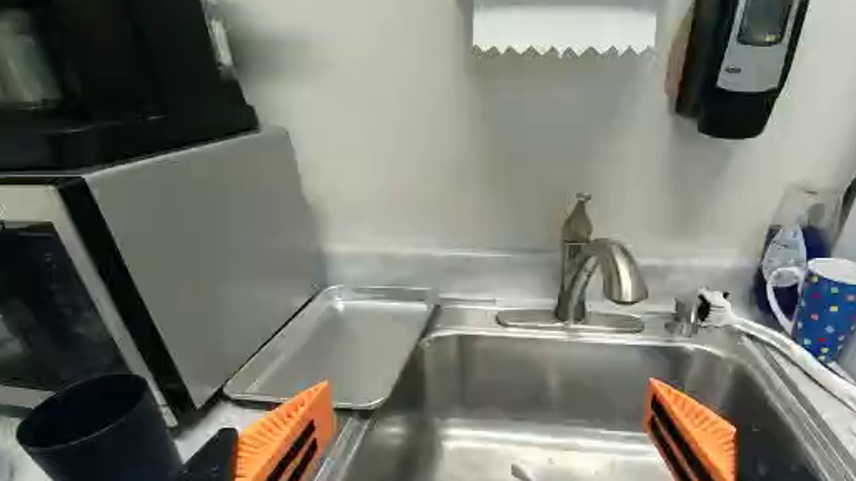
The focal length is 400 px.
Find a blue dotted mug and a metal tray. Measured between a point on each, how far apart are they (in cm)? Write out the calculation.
Blue dotted mug: at (840, 288), depth ≈ 53.9 cm
Metal tray: at (355, 338), depth ≈ 67.9 cm
Offset across the image ≈ 71.4 cm
Depth offset = 67.9 − 53.9 = 14.0 cm
Total distance = √(offset across the image² + depth offset²) = √(71.4² + 14.0²) = 72.8 cm
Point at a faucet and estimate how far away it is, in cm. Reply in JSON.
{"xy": [625, 285], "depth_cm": 44.7}
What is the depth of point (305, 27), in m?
0.628
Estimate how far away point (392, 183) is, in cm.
74.0
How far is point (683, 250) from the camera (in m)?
0.742
